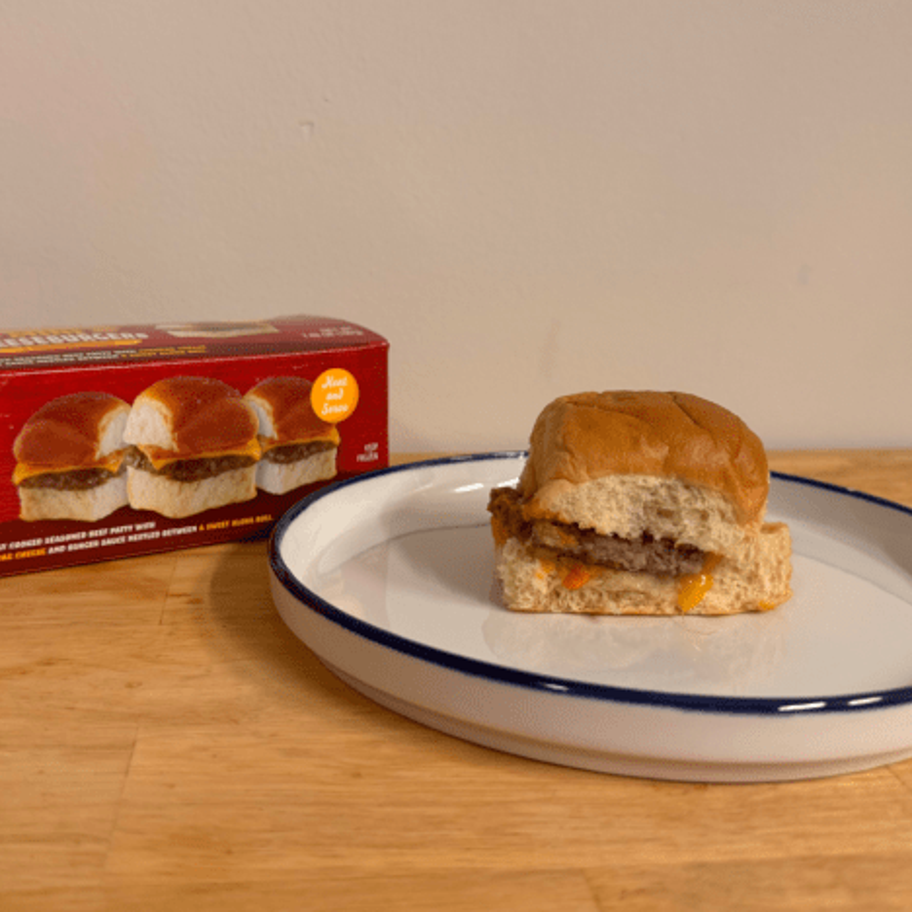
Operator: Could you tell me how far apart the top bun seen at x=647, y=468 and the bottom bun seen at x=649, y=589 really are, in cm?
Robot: 2.6 cm
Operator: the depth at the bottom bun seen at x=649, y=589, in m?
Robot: 0.269 m
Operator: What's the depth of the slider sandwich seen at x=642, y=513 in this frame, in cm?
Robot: 26.9 cm
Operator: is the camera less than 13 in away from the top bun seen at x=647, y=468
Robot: yes
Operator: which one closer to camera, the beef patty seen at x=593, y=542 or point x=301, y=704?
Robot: point x=301, y=704
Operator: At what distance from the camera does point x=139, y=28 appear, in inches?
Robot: 13.6 in
